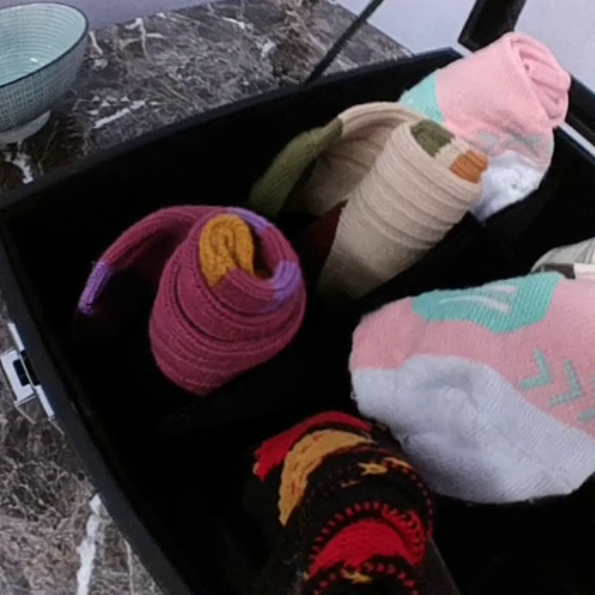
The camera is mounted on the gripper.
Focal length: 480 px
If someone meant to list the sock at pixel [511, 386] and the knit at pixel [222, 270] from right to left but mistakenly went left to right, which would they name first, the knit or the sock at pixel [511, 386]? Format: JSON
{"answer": "the knit"}
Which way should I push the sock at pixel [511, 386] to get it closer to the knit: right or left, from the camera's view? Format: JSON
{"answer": "left"}
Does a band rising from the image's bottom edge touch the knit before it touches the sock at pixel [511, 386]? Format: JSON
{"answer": "no"}
